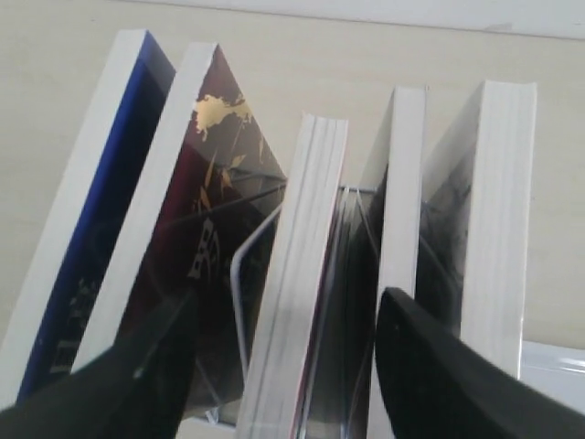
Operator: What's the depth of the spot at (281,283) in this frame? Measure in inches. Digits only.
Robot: 4.9
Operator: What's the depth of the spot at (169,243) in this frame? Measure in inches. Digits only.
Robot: 6.4
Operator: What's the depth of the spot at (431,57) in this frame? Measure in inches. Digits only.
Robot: 15.4
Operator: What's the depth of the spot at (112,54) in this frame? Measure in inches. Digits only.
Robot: 6.8
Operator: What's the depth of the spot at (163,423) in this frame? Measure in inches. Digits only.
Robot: 3.5
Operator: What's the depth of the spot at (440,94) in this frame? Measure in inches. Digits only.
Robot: 15.0
